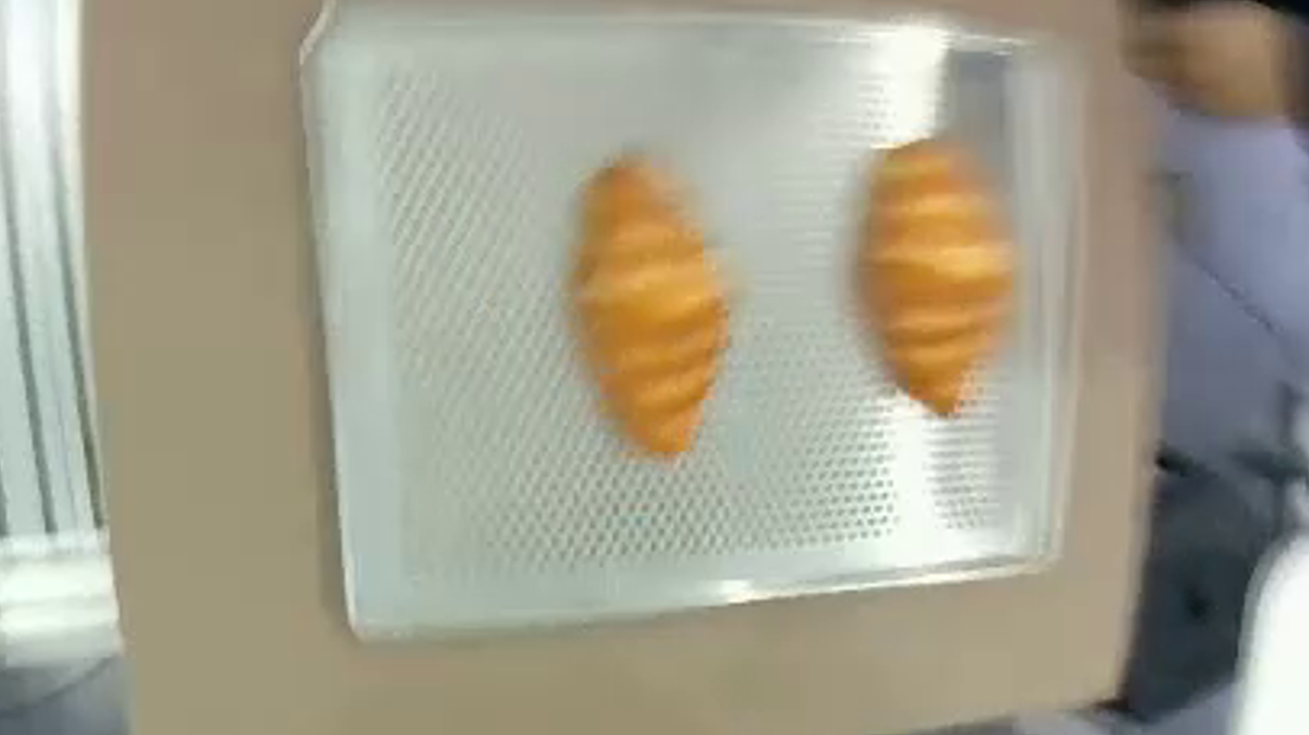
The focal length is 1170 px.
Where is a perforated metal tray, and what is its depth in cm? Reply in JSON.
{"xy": [501, 504], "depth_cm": 57.1}
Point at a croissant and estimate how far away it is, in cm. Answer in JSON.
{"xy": [649, 294], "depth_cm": 51.6}
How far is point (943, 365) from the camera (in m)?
0.57
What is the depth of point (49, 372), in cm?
63.9
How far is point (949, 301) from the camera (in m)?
0.55
